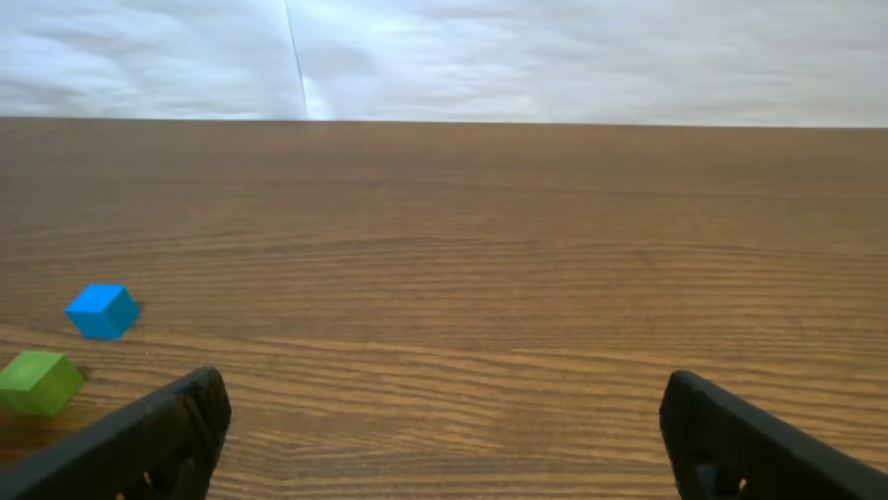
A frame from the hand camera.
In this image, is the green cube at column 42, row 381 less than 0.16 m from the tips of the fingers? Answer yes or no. No
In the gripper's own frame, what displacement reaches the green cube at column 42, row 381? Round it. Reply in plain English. The gripper should go 0.23 m to the left, 0.11 m down and 0.11 m forward.
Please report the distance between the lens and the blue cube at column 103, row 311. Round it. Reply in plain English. Looks like 0.30 m.
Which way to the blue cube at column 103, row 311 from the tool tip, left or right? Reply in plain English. left
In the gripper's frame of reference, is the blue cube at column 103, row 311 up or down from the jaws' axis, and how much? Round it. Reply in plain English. The up/down offset of the blue cube at column 103, row 311 from the tool axis, in the tool frame, is 0.10 m down.
